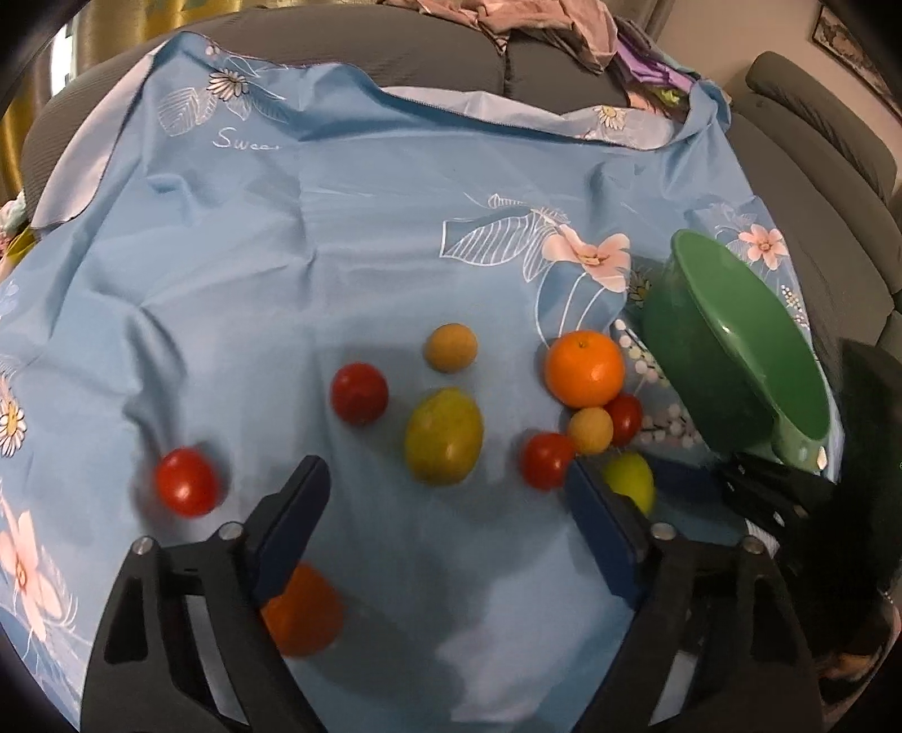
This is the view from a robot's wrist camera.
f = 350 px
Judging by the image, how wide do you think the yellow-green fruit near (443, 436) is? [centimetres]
3.3cm.
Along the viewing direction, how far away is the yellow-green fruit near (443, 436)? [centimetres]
13.9cm.
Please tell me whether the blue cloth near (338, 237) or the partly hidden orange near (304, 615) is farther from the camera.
The blue cloth.
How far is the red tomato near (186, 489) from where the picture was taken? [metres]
0.106m.
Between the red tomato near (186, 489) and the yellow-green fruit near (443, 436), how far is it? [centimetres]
11.5cm.
